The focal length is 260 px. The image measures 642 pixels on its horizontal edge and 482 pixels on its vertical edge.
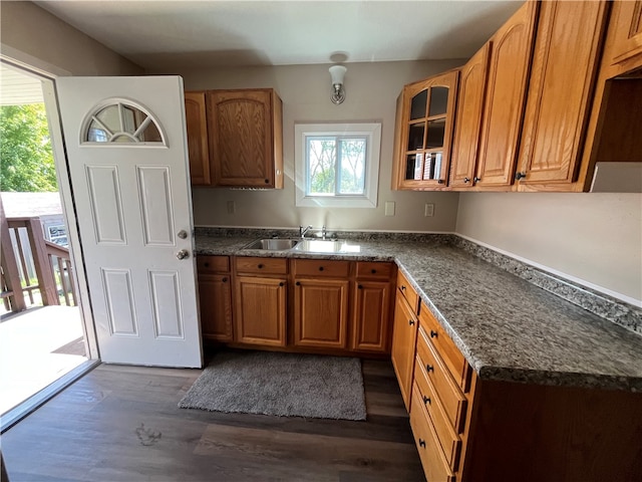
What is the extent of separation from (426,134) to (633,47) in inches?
47.0

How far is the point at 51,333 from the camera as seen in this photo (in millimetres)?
2369

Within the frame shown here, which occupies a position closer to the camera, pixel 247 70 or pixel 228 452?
pixel 228 452

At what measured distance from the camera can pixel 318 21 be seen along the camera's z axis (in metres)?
1.62

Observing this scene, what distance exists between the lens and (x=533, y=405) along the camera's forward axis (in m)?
0.77

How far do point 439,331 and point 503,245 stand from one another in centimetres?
101

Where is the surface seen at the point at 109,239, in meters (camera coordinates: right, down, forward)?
(-1.50, -0.01, 1.81)

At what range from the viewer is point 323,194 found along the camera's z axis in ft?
7.98

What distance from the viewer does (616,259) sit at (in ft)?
3.33

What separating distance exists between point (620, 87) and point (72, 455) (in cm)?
276

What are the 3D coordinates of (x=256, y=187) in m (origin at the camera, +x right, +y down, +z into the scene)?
(-0.55, -0.46, 2.18)

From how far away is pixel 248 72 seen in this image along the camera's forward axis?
2.26 meters

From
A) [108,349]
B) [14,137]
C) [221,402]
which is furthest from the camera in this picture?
[14,137]

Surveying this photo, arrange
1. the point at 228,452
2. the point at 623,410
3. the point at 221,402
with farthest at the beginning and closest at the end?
the point at 221,402
the point at 228,452
the point at 623,410

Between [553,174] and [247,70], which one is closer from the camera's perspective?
[553,174]

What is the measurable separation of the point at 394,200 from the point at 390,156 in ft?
1.29

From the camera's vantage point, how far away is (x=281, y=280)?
196cm

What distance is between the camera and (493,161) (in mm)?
1312

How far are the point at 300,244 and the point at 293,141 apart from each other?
0.95 meters

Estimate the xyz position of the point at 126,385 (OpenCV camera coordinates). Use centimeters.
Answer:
(-136, 101, 179)

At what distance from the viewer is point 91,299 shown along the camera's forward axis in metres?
1.91

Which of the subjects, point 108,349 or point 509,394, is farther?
point 108,349

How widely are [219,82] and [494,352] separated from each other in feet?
9.01
